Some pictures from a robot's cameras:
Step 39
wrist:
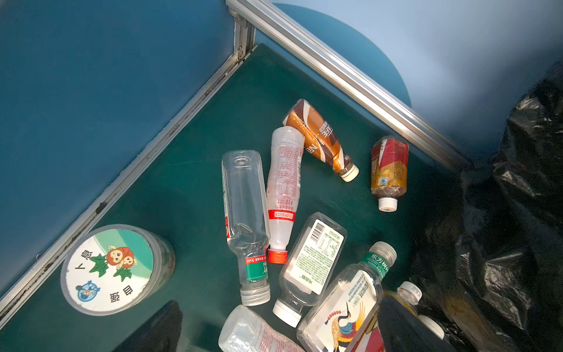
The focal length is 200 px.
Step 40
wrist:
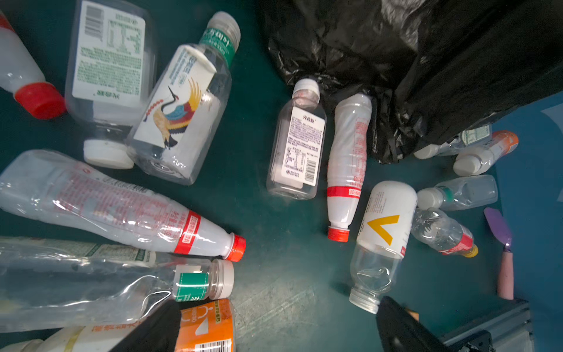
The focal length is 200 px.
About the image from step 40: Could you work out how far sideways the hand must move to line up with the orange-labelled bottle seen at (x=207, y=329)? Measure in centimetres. Left: 6.7 cm.
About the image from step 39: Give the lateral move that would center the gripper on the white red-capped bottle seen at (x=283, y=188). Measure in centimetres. Right: 1.1 cm.
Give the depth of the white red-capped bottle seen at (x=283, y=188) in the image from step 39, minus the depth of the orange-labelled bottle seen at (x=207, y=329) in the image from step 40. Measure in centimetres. 11.0 cm.
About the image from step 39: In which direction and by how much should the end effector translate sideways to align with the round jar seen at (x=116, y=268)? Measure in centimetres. Left: 16.2 cm.
